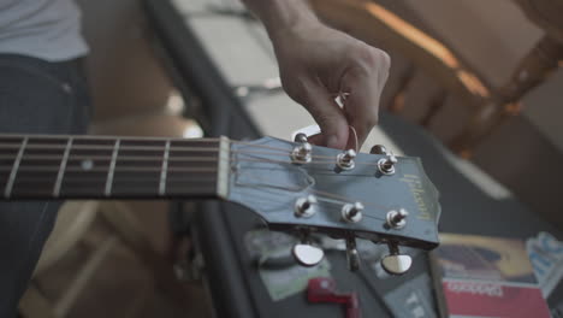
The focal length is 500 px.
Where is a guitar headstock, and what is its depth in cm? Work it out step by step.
Location: (338, 196)
Opposite edges: (230, 168), (437, 221)
Size in pixels = sqrt((437 - 230)**2 + (221 - 168)**2) = 214 px
True size ~ 15.5 cm
Depth = focal length * true size / size in pixels = 500 * 15.5 / 214 = 36.2 cm
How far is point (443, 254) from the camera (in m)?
0.50
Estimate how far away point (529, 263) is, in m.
0.51
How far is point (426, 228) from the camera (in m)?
0.36
